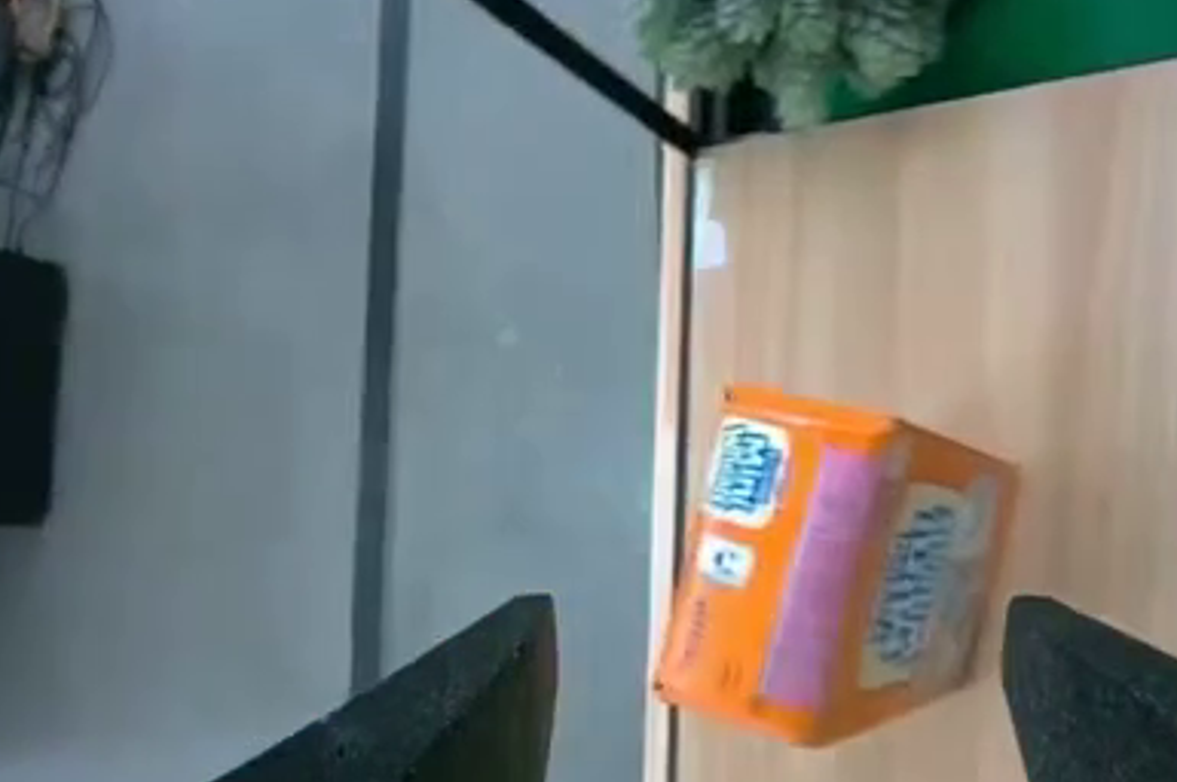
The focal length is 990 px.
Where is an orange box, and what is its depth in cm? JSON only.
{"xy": [851, 526], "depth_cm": 20.5}
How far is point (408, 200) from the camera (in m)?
1.637
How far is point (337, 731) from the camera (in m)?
0.072
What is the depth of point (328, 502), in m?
1.673
